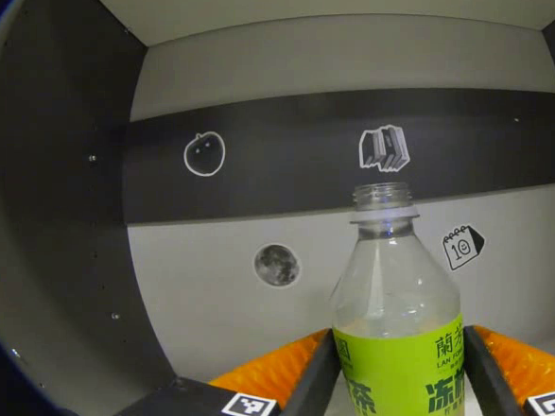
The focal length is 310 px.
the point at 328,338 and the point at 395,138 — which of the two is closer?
the point at 328,338

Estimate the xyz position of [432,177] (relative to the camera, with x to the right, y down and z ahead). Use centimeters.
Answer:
(13.3, -3.0, 23.6)

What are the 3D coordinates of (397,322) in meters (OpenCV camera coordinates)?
(0.042, 0.051, 0.102)

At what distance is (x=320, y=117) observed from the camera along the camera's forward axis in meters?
0.259

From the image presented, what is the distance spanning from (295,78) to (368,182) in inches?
5.22

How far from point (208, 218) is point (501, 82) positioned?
33.1cm

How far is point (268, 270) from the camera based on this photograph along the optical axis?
0.269 meters

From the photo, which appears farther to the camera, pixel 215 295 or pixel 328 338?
pixel 215 295

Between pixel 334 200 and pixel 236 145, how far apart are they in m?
0.107

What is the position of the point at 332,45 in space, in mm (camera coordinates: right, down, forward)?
(41, -183, 261)

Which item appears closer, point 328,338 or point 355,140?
point 328,338

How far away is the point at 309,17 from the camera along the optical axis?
27.1 centimetres

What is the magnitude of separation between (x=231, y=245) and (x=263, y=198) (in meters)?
0.058

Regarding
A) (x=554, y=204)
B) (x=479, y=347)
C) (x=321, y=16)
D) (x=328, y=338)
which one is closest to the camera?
(x=479, y=347)

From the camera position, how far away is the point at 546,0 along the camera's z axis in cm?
15.0

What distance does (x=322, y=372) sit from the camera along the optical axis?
0.113 metres

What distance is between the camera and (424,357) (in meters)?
0.097

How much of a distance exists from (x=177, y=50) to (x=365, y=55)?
0.725 feet

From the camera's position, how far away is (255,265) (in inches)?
10.72

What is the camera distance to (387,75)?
24.7 cm

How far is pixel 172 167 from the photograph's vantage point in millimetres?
293

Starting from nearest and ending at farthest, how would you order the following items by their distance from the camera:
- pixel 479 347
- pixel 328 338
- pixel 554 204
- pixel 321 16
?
1. pixel 479 347
2. pixel 328 338
3. pixel 554 204
4. pixel 321 16

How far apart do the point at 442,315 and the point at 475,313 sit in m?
0.190
